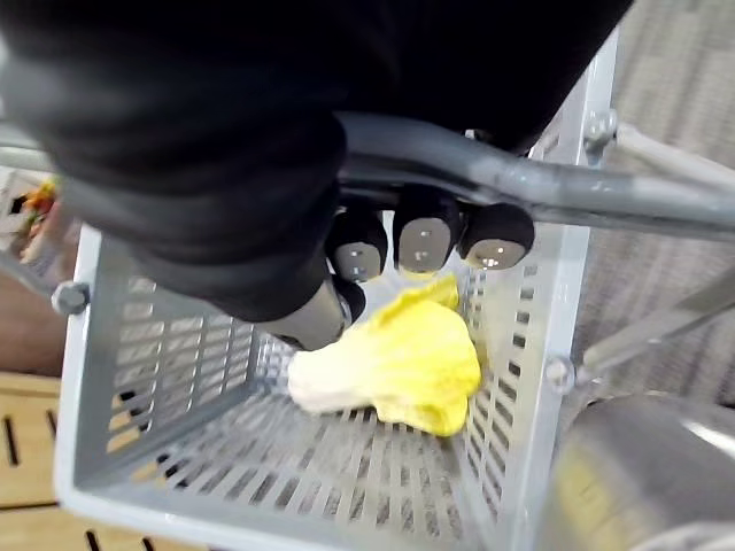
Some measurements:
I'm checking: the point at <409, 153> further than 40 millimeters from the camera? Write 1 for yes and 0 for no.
1
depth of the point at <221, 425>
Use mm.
Roughly 304 millimeters
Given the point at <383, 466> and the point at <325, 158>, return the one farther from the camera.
The point at <383, 466>
